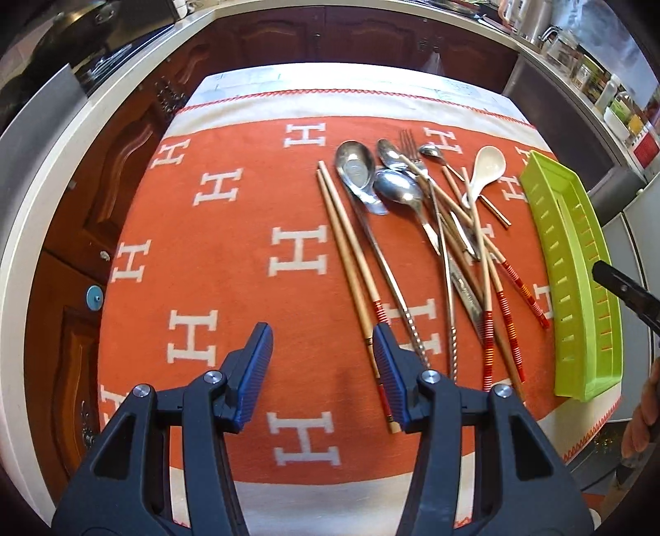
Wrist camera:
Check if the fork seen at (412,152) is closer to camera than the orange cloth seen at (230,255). Nope.
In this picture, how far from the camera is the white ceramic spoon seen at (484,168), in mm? The white ceramic spoon seen at (484,168) sits about 250 millimetres away.
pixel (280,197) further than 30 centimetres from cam Nope.
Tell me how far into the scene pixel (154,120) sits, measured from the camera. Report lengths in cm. Roughly 37.6 centimetres from the viewpoint.
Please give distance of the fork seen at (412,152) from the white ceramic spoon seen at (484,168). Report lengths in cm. The distance is about 9.6 centimetres.
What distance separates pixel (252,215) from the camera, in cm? Maybe 22.6 centimetres.
